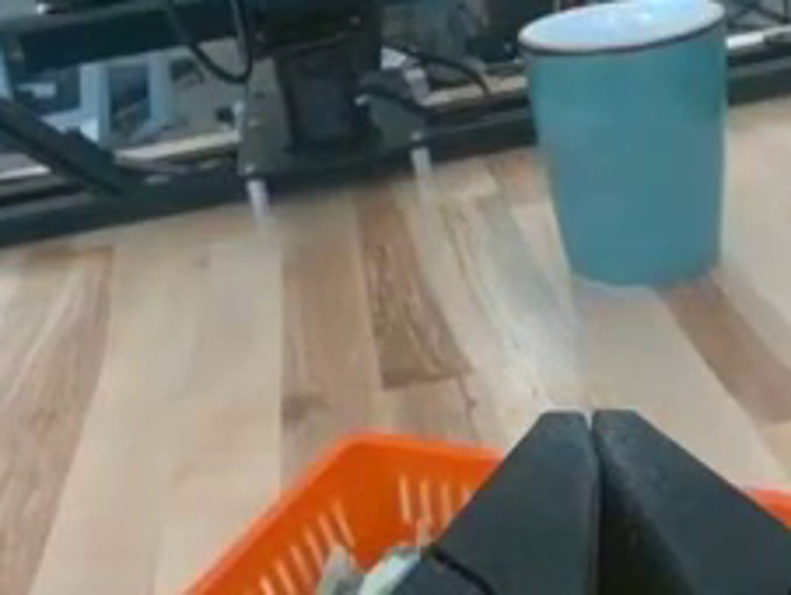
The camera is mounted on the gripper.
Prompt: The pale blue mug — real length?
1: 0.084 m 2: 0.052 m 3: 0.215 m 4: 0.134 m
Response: 4

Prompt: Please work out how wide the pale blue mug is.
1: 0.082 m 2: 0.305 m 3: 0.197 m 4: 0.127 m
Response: 1

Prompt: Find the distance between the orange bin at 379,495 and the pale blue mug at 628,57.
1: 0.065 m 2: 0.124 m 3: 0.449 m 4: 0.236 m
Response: 4

